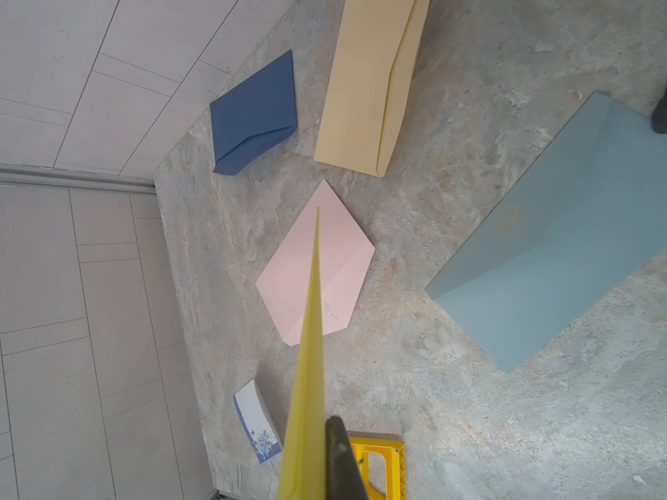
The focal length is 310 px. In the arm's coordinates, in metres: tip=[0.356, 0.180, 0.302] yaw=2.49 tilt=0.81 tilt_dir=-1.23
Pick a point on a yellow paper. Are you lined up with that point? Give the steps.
Yellow paper: pixel (301, 483)
Spot straight below the gripper: (512, 295)
Error right in the image ≈ 0.018 m (measured in the arm's xy plane; from this camera angle, the point appears left of the landing spot)
Error up in the image ≈ 0.008 m (measured in the arm's xy plane; from this camera angle, the point appears below the landing spot)
Image right, in the arm's axes = (cos(yaw), sin(yaw)) = (cos(2.49), sin(2.49)) = (-0.795, 0.606)
Image up, in the arm's axes = (-sin(yaw), cos(yaw)) = (-0.606, -0.795)
Move = error right × image right + error up × image up = 0.018 × (-0.795, 0.606) + 0.008 × (-0.606, -0.795) = (-0.019, 0.005) m
New position = tip + move = (0.356, 0.180) + (-0.019, 0.005) = (0.337, 0.185) m
Distance to move = √((-0.019)² + 0.005²) = 0.01965 m
Lined up (within 0.02 m)? 0.01965 < 0.02, so yes
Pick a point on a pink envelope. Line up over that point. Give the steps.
Pink envelope: pixel (345, 247)
Spot straight below the gripper: (512, 295)
Error right in the image ≈ -0.201 m
Error up in the image ≈ 0.036 m
Image right, in the arm's axes = (cos(yaw), sin(yaw)) = (cos(2.49), sin(2.49)) = (-0.795, 0.606)
Image up, in the arm's axes = (-sin(yaw), cos(yaw)) = (-0.606, -0.795)
Move = error right × image right + error up × image up = -0.201 × (-0.795, 0.606) + 0.036 × (-0.606, -0.795) = (0.138, -0.150) m
New position = tip + move = (0.356, 0.180) + (0.138, -0.150) = (0.494, 0.030) m
Distance to move = √(0.138² + (-0.150)²) = 0.204 m
Lined up already (within 0.02 m)? 0.204 ≥ 0.02, so no
